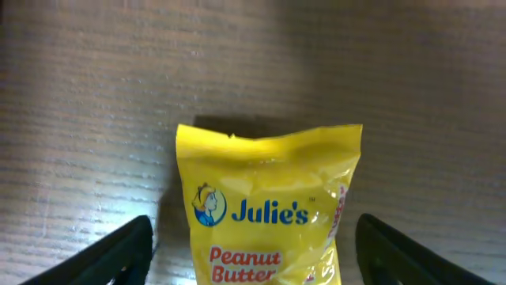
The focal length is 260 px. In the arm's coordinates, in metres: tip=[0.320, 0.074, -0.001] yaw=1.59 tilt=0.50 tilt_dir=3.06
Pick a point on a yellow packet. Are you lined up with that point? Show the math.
Yellow packet: pixel (266, 185)
Where the gripper would land: (250, 235)
Error right in the image ≈ 0.004 m
Error up in the image ≈ 0.020 m
Image right, in the arm's axes = (cos(yaw), sin(yaw)) = (cos(1.59), sin(1.59)) = (-0.019, 1.000)
Image up, in the arm's axes = (-sin(yaw), cos(yaw)) = (-1.000, -0.019)
Move = error right × image right + error up × image up = 0.004 × (-0.019, 1.000) + 0.020 × (-1.000, -0.019) = (-0.020, 0.004) m
Target = tip + move = (0.320, 0.074) + (-0.020, 0.004) = (0.300, 0.078) m
Distance to move = √((-0.020)² + 0.004²) = 0.02040 m
Lined up (within 0.02 m)? 0.02040 ≥ 0.02, so no
